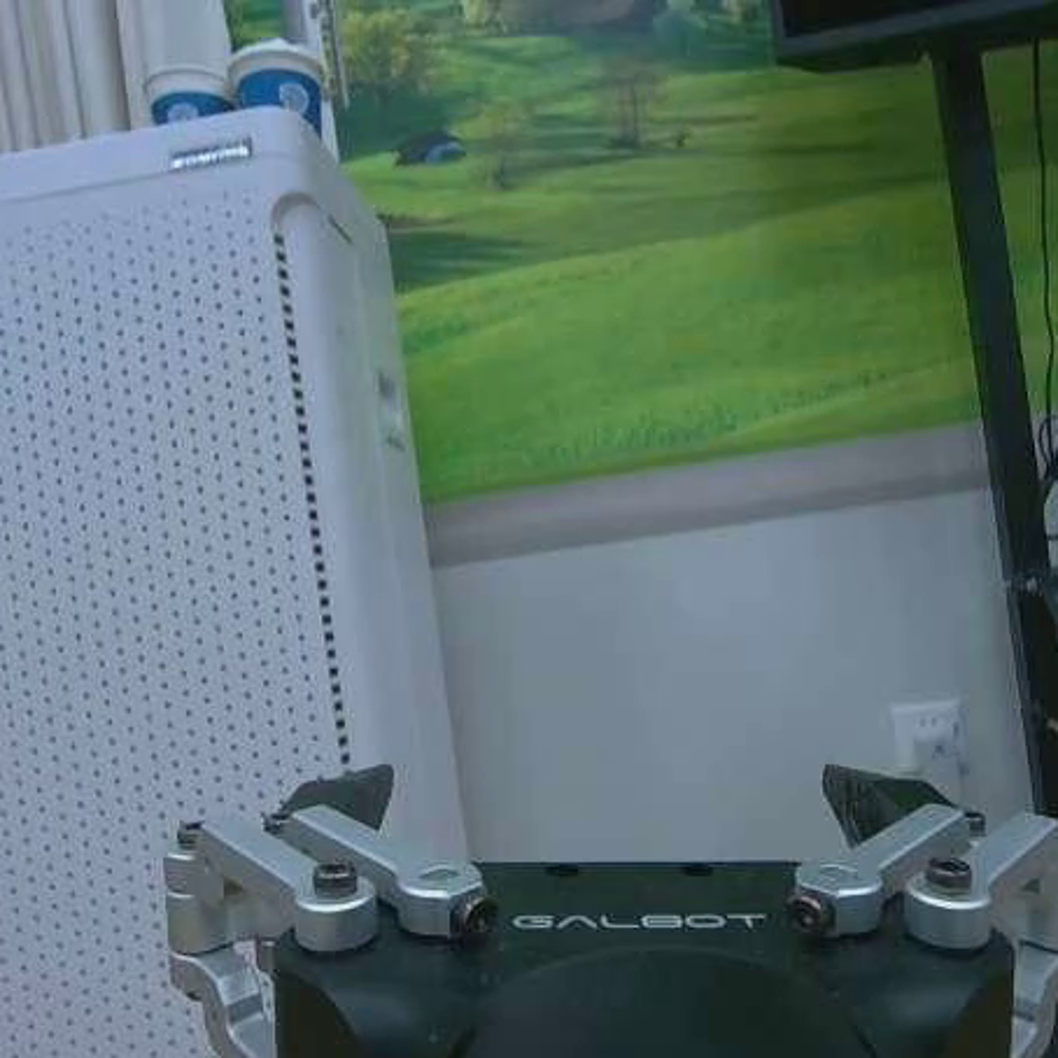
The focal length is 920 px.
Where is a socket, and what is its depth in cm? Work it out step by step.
Position in the image: (928, 728)
Opposite edges: (895, 754), (965, 750)
Span in the image = sqrt((965 - 895)^2 + (754 - 750)^2) = 70 px
True span: about 8.3 cm
Distance = focal length * true span / span in the image = 920 * 8.3 / 70 = 109.1 cm
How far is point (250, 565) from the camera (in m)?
0.729
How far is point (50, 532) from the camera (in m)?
0.744
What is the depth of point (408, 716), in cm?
82.8
